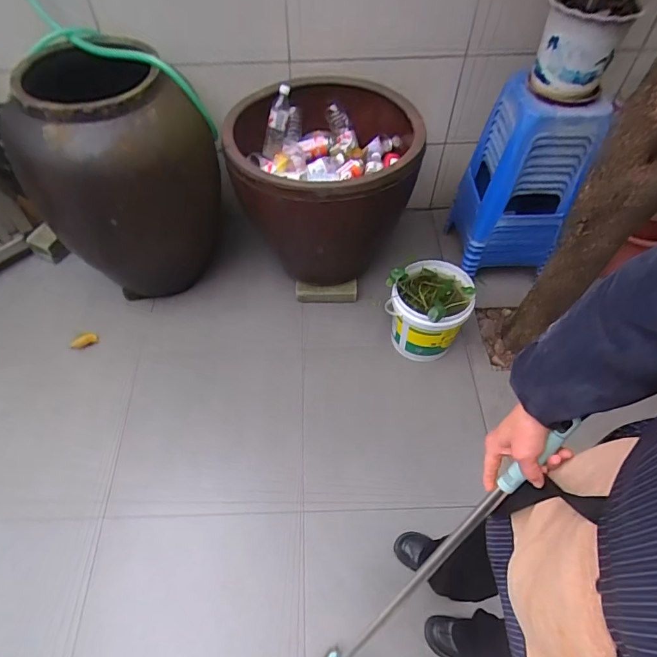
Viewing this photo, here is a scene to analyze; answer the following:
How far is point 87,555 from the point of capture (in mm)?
1151

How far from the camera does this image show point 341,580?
3.677ft

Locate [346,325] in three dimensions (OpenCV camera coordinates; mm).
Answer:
(68, 1, 1655)

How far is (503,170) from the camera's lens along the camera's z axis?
1454 millimetres

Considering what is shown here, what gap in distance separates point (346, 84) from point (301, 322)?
817 millimetres

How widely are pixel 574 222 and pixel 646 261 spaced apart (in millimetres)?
845

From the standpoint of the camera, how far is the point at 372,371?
5.062ft

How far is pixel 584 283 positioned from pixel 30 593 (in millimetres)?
1739

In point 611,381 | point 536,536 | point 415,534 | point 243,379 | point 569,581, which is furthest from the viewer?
point 243,379

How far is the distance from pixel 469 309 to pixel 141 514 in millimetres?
1157

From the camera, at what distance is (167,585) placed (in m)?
1.113

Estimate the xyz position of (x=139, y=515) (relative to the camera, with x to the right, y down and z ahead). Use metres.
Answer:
(-0.551, 0.550, 1.201)

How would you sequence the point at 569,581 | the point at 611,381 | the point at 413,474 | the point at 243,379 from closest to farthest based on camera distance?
the point at 569,581 → the point at 611,381 → the point at 413,474 → the point at 243,379

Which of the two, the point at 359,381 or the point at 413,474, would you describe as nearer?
the point at 413,474

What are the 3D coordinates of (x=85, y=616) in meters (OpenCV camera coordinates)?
(-0.650, 0.772, 1.063)

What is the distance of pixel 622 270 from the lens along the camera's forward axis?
44.5cm

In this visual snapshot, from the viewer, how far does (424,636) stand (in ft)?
3.411

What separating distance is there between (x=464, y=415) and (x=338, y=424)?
416mm

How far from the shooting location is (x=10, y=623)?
104.0 cm

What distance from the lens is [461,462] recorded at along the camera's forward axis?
1.317 meters

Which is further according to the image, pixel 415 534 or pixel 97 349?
pixel 97 349

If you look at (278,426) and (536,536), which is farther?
(278,426)

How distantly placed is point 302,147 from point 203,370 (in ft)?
2.730
